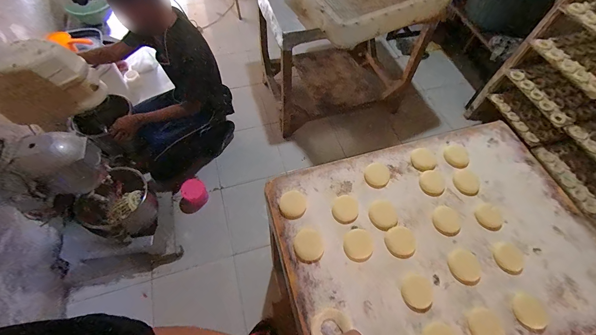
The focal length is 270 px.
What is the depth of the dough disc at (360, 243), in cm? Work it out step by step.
Edge pixels: (358, 228), (358, 262)
Real size ≈ 6.3 cm
Size in pixels = 262 - 228 = 34 px
Distance from the camera = focal length · real size / size in pixels = 270 · 6.3 / 34 = 50.0 cm
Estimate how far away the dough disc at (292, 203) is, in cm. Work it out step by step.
Edge pixels: (292, 190), (292, 219)
Real size ≈ 5.9 cm
Size in pixels = 219 - 190 = 29 px
Distance from the camera = focal length · real size / size in pixels = 270 · 5.9 / 29 = 54.9 cm
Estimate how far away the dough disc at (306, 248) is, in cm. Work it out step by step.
Edge pixels: (308, 227), (308, 263)
Real size ≈ 6.7 cm
Size in pixels = 263 - 227 = 36 px
Distance from the camera = focal length · real size / size in pixels = 270 · 6.7 / 36 = 50.2 cm
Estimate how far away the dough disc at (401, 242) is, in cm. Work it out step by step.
Edge pixels: (400, 225), (400, 258)
Real size ≈ 6.2 cm
Size in pixels = 258 - 225 = 33 px
Distance from the camera = focal length · real size / size in pixels = 270 · 6.2 / 33 = 50.7 cm
